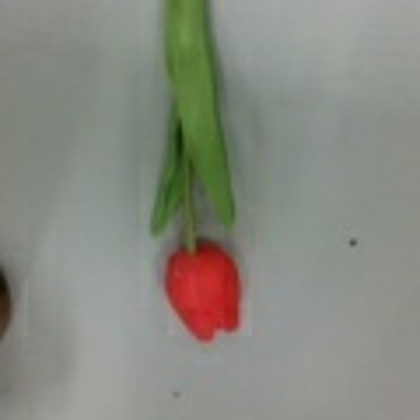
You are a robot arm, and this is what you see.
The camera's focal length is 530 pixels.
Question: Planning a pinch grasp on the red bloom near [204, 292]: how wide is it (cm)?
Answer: 3.1 cm

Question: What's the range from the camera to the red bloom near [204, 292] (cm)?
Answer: 22.8 cm

